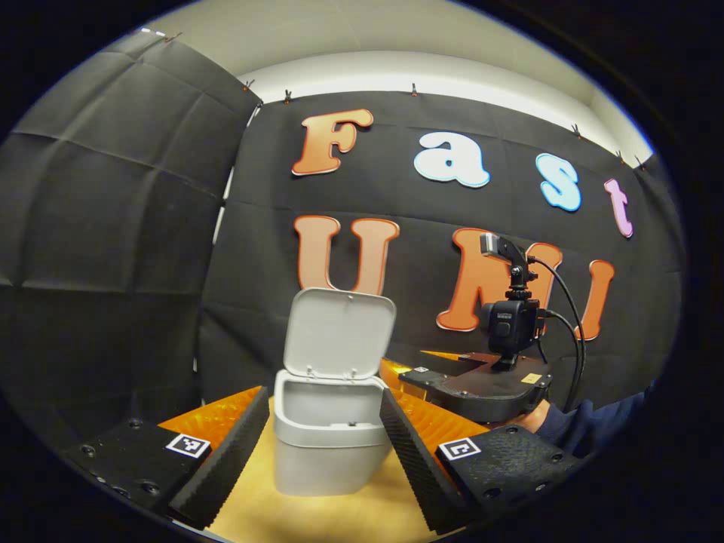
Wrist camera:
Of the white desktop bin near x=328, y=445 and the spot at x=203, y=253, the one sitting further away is the spot at x=203, y=253.
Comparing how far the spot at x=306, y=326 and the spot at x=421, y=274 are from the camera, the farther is the spot at x=421, y=274.
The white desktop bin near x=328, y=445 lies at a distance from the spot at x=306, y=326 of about 0.24 m.
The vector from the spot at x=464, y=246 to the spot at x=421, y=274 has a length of 0.15 m.
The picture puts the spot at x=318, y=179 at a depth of 0.74 m.
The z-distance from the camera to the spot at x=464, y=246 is 0.63 m.
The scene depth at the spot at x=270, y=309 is 0.71 m.
